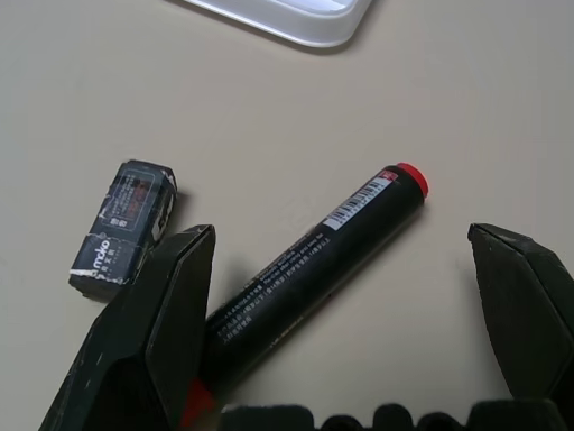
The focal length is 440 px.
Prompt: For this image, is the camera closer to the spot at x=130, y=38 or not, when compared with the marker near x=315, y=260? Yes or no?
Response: no

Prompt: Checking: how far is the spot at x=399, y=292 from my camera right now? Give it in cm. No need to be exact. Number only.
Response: 14

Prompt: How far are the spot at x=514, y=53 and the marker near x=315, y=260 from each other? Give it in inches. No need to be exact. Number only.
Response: 6

